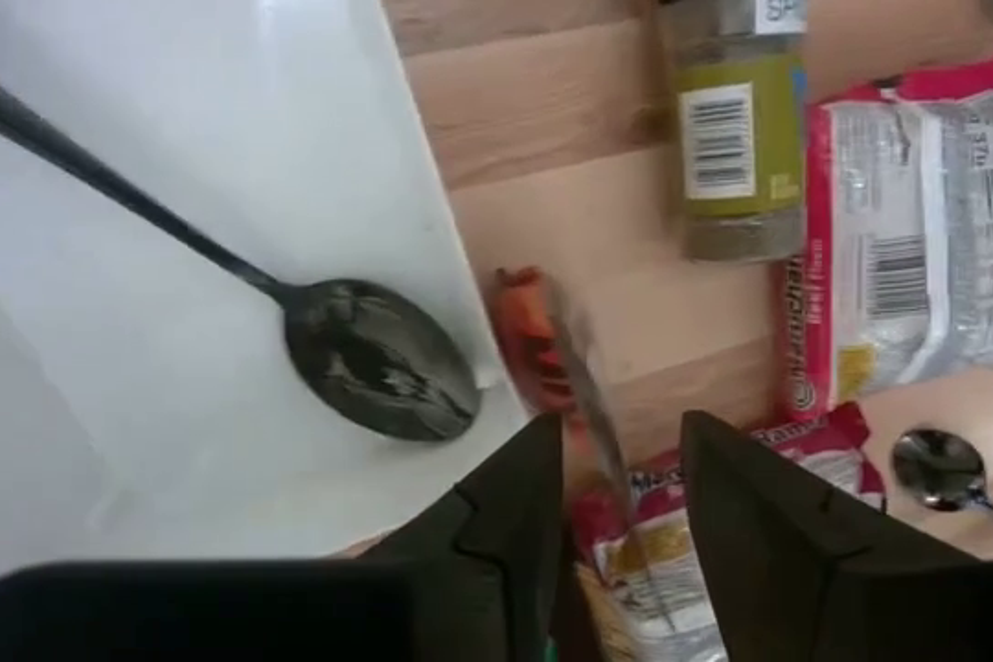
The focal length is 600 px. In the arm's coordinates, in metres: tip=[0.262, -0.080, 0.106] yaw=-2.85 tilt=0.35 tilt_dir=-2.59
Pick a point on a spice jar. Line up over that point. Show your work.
Spice jar: at (736, 127)
Going straight down, the gripper lands at: (504, 319)
Offset right in the picture ≈ 0.067 m
Offset up in the picture ≈ 0.061 m
Picture right, in the arm's axes = (cos(yaw), sin(yaw)) = (cos(-2.85), sin(-2.85)) = (-0.958, -0.287)
Picture up, in the arm's axes = (-sin(yaw), cos(yaw)) = (0.287, -0.958)
Move = offset right * picture right + offset up * picture up = 0.067 * (-0.958, -0.287) + 0.061 * (0.287, -0.958) = (-0.047, -0.078) m
New position = tip + move = (0.262, -0.080) + (-0.047, -0.078) = (0.215, -0.158) m
Distance to move = sqrt((-0.047)^2 + (-0.078)^2) = 0.091 m
Already lined up (within 0.02 m)? 0.091 >= 0.02, so no
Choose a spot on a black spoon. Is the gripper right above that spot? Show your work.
Black spoon: at (361, 353)
Going straight down, the gripper lands at: (504, 319)
Offset right in the picture ≈ -0.048 m
Offset up in the picture ≈ -0.007 m
Picture right, in the arm's axes = (cos(yaw), sin(yaw)) = (cos(-2.85), sin(-2.85)) = (-0.958, -0.287)
Picture up, in the arm's axes = (-sin(yaw), cos(yaw)) = (0.287, -0.958)
Move = offset right * picture right + offset up * picture up = -0.048 * (-0.958, -0.287) + (-0.007) * (0.287, -0.958) = (0.044, 0.020) m
New position = tip + move = (0.262, -0.080) + (0.044, 0.020) = (0.306, -0.060) m
Distance to move = sqrt(0.044^2 + 0.020^2) = 0.048 m
Lined up (within 0.02 m)? 0.048 >= 0.02, so no
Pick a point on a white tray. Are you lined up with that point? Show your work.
White tray: at (203, 219)
Going straight down, the gripper lands at: (504, 319)
Offset right in the picture ≈ -0.090 m
Offset up in the picture ≈ 0.035 m
Picture right, in the arm's axes = (cos(yaw), sin(yaw)) = (cos(-2.85), sin(-2.85)) = (-0.958, -0.287)
Picture up, in the arm's axes = (-sin(yaw), cos(yaw)) = (0.287, -0.958)
Move = offset right * picture right + offset up * picture up = -0.090 * (-0.958, -0.287) + 0.035 * (0.287, -0.958) = (0.096, -0.008) m
New position = tip + move = (0.262, -0.080) + (0.096, -0.008) = (0.358, -0.088) m
Distance to move = sqrt(0.096^2 + (-0.008)^2) = 0.096 m
Lined up (within 0.02 m)? 0.096 >= 0.02, so no
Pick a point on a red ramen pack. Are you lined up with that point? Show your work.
Red ramen pack: at (913, 219)
Going straight down, the gripper lands at: (504, 319)
Offset right in the picture ≈ 0.146 m
Offset up in the picture ≈ 0.031 m
Picture right, in the arm's axes = (cos(yaw), sin(yaw)) = (cos(-2.85), sin(-2.85)) = (-0.958, -0.287)
Picture up, in the arm's axes = (-sin(yaw), cos(yaw)) = (0.287, -0.958)
Move = offset right * picture right + offset up * picture up = 0.146 * (-0.958, -0.287) + 0.031 * (0.287, -0.958) = (-0.131, -0.072) m
New position = tip + move = (0.262, -0.080) + (-0.131, -0.072) = (0.131, -0.152) m
Distance to move = sqrt((-0.131)^2 + (-0.072)^2) = 0.149 m
Lined up (within 0.02 m)? 0.149 >= 0.02, so no
